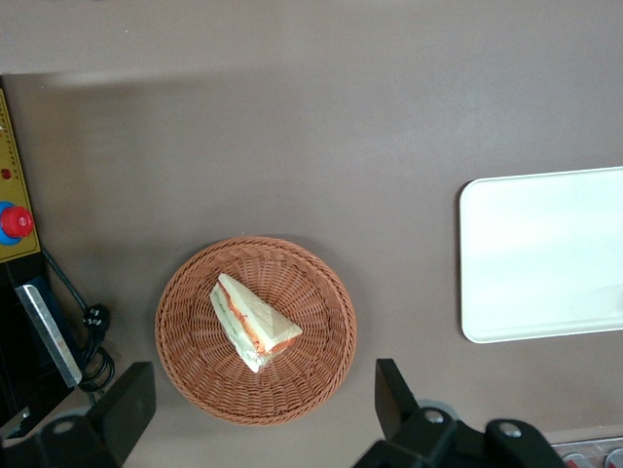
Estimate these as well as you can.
closer to camera: the cream tray or the sandwich?
A) the sandwich
B) the cream tray
-> A
Hey, how wide's the round reddish-brown basket?
A) 11.5 inches
B) 92.6 inches
C) 23.1 inches
D) 46.3 inches
-> A
distance camera the round reddish-brown basket
A) 15.4 inches
B) 23.1 inches
C) 10.3 inches
D) 34.6 inches
-> B
